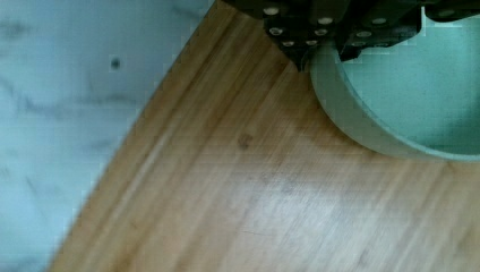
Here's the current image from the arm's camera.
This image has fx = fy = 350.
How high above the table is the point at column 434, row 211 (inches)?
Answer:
0.0 inches
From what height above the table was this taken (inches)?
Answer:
8.3 inches
